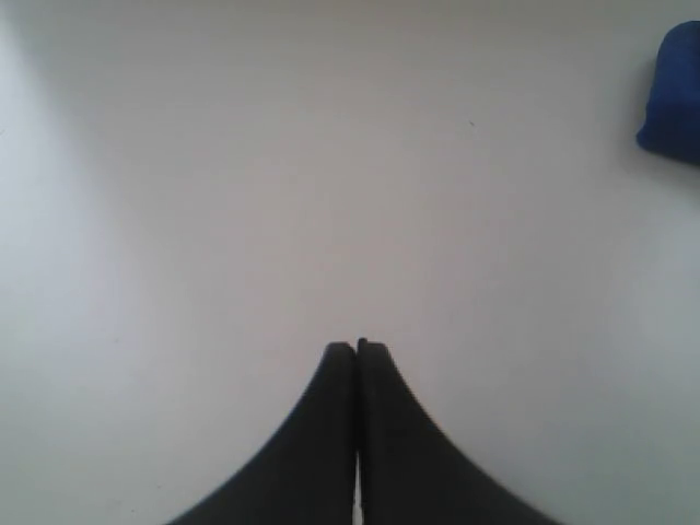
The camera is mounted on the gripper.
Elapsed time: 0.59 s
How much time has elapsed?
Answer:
The elapsed time is 0.59 s.
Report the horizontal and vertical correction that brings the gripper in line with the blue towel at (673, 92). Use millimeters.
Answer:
Right 197 millimeters, up 39 millimeters
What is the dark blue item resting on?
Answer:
The dark blue item is resting on the pale surface.
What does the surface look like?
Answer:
It is a plain, pale, smooth surface with a few tiny specks.
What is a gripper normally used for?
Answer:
A gripper is normally used for grasping and holding objects.
